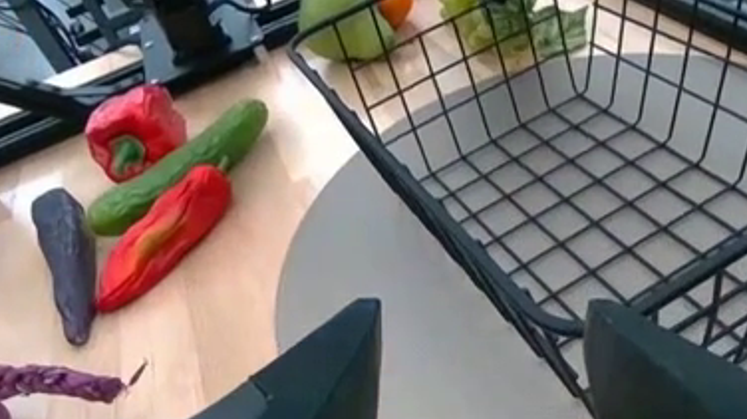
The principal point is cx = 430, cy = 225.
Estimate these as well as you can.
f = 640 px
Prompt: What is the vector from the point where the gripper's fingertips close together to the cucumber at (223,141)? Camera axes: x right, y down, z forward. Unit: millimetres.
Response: (-176, -84, 390)

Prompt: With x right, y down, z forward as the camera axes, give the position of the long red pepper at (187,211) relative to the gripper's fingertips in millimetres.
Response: (-182, -28, 334)

